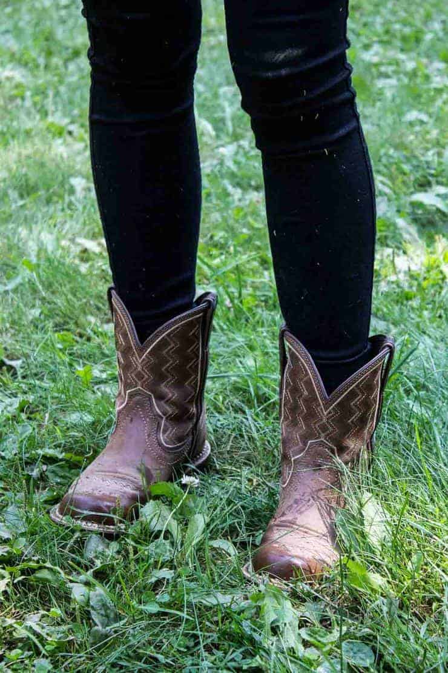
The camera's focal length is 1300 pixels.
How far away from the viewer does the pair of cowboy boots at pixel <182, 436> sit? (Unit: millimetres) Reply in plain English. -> The distance from the camera to the pair of cowboy boots at pixel <182, 436> is 1520 mm.
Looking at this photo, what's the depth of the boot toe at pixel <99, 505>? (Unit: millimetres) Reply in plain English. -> The boot toe at pixel <99, 505> appears at a camera distance of 1436 mm.
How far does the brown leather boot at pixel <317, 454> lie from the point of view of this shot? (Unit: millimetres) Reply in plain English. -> The brown leather boot at pixel <317, 454> is at a depth of 1395 mm.
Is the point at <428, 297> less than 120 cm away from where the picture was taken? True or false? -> false
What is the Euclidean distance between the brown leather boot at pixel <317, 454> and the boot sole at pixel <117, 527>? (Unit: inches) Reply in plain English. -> The 3D distance between the brown leather boot at pixel <317, 454> and the boot sole at pixel <117, 527> comes to 9.2 in.
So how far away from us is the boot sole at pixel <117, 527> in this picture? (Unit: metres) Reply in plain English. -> The distance from the camera to the boot sole at pixel <117, 527> is 1.425 m.
